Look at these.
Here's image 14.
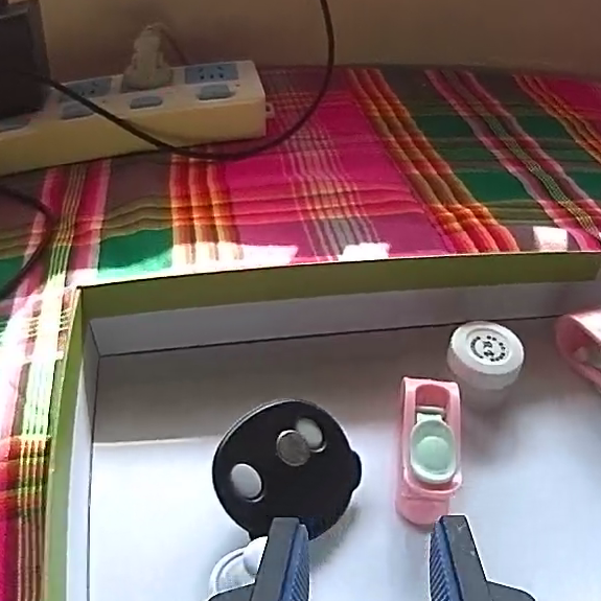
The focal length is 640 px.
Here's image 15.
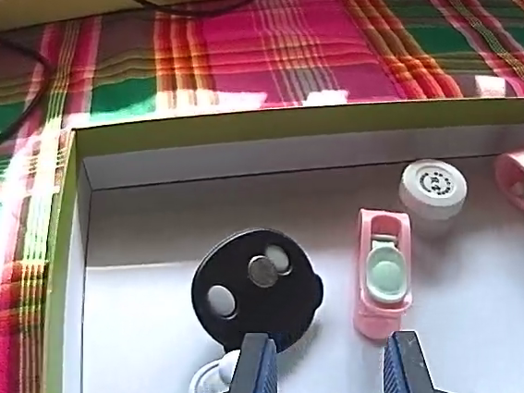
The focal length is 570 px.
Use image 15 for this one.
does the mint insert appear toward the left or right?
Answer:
right
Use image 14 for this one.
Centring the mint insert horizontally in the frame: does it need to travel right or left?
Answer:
left
